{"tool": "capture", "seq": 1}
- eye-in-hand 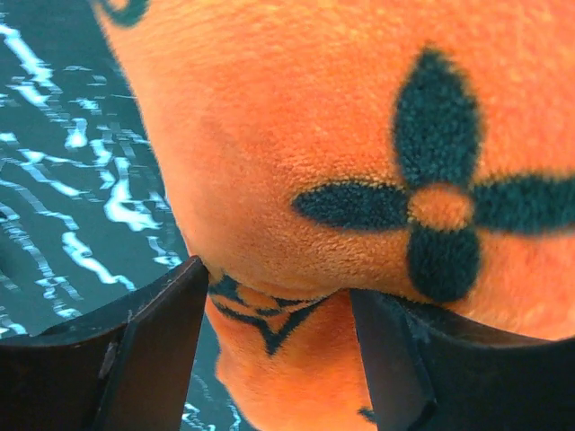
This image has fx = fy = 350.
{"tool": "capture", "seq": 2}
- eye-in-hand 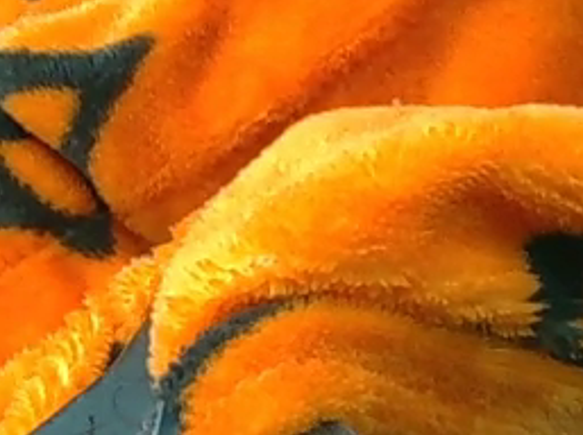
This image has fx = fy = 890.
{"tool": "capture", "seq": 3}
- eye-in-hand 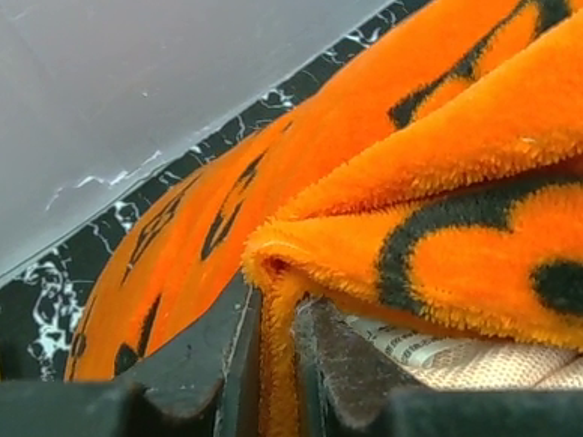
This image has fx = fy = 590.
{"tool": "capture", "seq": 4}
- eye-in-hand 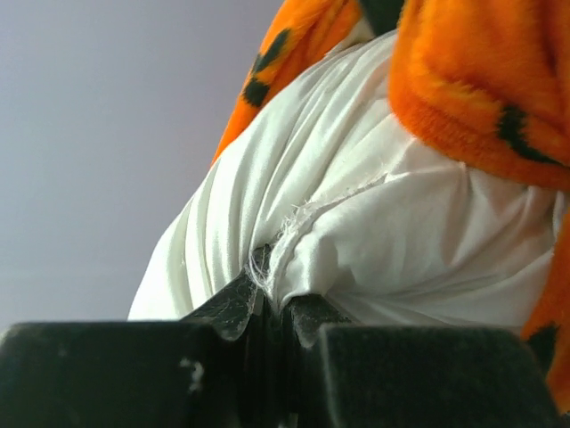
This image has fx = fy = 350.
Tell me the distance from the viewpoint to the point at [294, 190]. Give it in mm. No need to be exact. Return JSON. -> {"result_mm": 128}
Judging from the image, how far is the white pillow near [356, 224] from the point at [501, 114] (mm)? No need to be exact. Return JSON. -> {"result_mm": 65}
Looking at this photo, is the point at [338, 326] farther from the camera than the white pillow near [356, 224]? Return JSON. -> {"result": false}
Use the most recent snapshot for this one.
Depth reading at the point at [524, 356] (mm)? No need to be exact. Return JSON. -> {"result_mm": 32}
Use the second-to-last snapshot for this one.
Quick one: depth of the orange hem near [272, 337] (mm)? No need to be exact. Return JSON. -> {"result_mm": 114}
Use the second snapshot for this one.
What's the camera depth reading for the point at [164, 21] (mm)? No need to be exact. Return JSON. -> {"result_mm": 143}
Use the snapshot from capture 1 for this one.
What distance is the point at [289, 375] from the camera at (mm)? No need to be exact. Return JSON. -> {"result_mm": 148}
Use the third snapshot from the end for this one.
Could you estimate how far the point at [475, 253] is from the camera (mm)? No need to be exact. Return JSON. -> {"result_mm": 112}
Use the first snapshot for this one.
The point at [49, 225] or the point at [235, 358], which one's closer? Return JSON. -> {"result": "point at [235, 358]"}
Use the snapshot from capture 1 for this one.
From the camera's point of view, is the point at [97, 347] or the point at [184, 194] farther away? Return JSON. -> {"result": "point at [184, 194]"}
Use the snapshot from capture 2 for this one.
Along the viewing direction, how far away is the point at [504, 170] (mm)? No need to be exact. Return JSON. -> {"result_mm": 108}
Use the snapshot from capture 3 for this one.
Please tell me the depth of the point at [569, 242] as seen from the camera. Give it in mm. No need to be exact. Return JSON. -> {"result_mm": 101}
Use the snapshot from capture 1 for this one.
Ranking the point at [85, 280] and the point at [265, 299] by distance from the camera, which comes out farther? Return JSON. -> {"result": "point at [85, 280]"}
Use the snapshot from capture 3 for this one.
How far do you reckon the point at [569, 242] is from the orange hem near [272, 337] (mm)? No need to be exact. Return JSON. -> {"result_mm": 56}
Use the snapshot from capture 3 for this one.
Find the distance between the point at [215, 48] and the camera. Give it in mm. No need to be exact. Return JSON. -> {"result_mm": 602}
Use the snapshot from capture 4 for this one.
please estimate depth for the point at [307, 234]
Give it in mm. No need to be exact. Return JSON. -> {"result_mm": 112}
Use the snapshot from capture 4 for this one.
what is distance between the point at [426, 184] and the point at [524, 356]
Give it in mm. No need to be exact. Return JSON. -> {"result_mm": 94}
